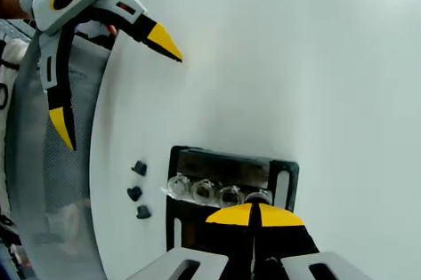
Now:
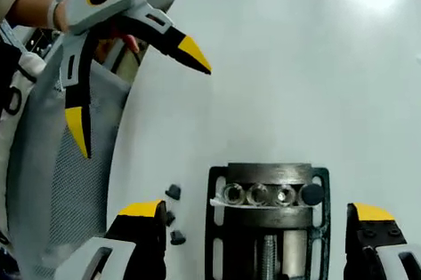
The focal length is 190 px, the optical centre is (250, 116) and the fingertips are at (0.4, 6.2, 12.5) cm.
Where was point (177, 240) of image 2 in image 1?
[143, 214]
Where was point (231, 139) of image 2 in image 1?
[205, 120]
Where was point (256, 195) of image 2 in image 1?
[202, 190]
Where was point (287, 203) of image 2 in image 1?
[231, 202]
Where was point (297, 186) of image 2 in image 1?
[245, 187]
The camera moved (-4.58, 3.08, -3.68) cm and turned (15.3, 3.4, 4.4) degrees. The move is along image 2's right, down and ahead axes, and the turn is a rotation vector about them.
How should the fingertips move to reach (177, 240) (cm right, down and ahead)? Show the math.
In image 1: (143, 214)
Lens distortion: too large to triangulate
Depth by eye ≈ 16.8 cm
Right of the camera ≈ -8.2 cm
Down from the camera ≈ 13.8 cm
Offset = (right, down, depth) - fingertips = (-8.2, 13.8, 16.8) - (0.4, 6.2, 12.5) = (-8.6, 7.6, 4.3) cm
Is that point where the fingertips would close? no
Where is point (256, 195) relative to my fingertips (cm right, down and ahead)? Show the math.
In image 1: (202, 190)
Lens distortion: small
With the camera's turn undone = (202, 190) rotated by (-15.3, -3.4, -4.4) degrees = (190, 264)
Shift in y = 264 - 195 = 69 px
Pixels from centre = 264 - 116 = 148 px
Depth = (focal length * move down - pixels from centre * move ahead) / shift = (190 * 3.08 - 148 * (-3.68)) / 69 = (585.2 - (-544.64)) / 69 = 1129.84 / 69 = 16.4 cm
Right of the camera ≈ 0.6 cm
Down from the camera ≈ 7.2 cm
Offset = (right, down, depth) - fingertips = (0.6, 7.2, 16.4) - (0.4, 6.2, 12.5) = (0.2, 1.0, 3.9) cm
Is that point where the fingertips would close? no
